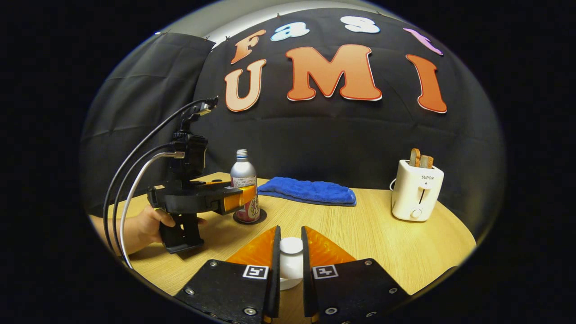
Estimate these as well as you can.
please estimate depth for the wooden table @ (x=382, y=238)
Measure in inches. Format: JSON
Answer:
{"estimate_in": 9.2}
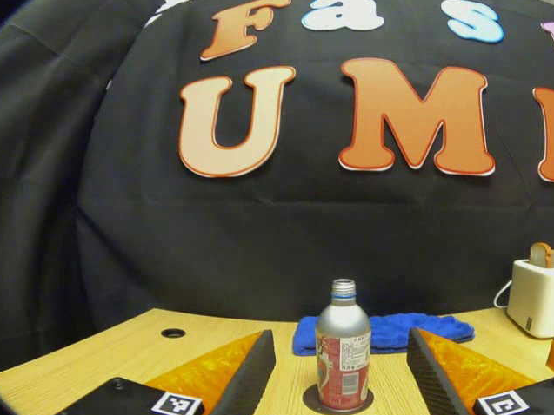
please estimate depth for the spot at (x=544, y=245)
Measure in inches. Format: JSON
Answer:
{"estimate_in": 14.6}
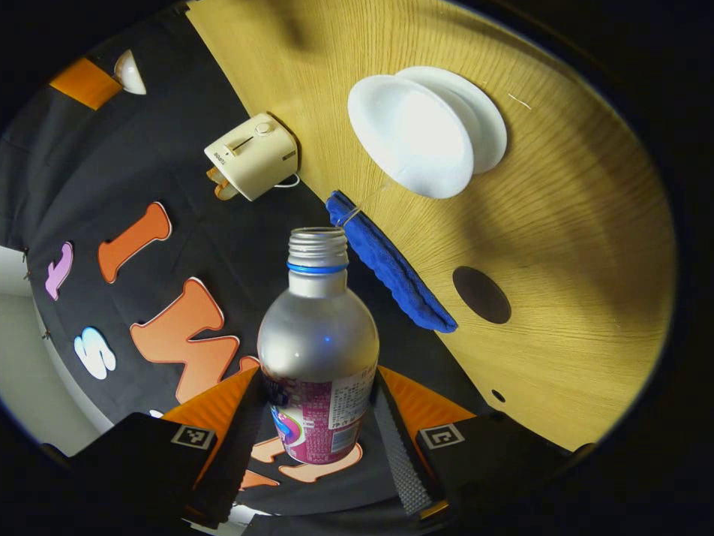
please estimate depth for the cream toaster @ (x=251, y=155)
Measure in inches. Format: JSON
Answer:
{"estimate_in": 13.8}
